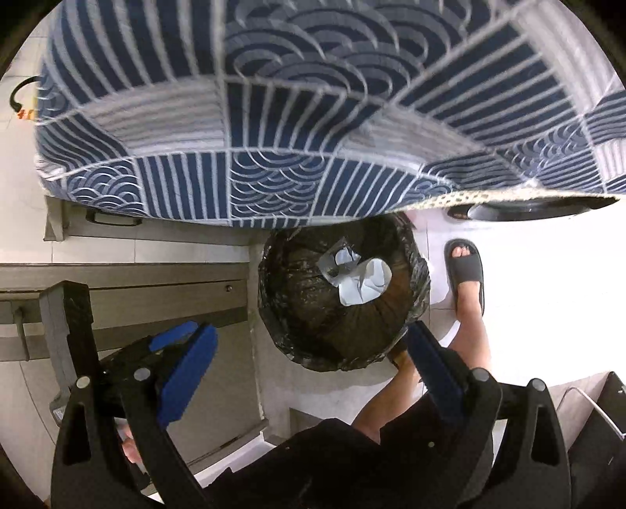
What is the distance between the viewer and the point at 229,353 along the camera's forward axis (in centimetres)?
100.2

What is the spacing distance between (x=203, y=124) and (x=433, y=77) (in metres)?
0.118

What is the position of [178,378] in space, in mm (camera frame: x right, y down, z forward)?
(-49, 44, 71)

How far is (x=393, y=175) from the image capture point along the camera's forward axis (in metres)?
0.182

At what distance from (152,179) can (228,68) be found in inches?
4.83

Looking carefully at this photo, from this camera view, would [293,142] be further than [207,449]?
No

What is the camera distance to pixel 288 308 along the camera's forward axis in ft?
1.292

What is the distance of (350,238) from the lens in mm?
411

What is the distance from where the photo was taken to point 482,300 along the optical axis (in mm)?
620

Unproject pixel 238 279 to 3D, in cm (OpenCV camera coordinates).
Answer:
(-32.4, 8.9, 105.2)

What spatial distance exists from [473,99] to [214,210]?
197 mm

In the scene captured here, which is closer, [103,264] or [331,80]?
[331,80]

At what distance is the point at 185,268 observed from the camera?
2.663ft

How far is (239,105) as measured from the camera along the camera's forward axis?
0.095 metres

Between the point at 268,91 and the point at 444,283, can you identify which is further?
the point at 444,283

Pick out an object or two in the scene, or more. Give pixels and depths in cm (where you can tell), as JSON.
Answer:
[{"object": "white paper cup", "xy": [370, 283], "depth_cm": 37.8}, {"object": "clear plastic bag", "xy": [338, 260]}, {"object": "black bag", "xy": [313, 325], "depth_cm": 40.5}]

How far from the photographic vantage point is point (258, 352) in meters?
1.123

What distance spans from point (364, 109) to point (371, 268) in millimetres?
301
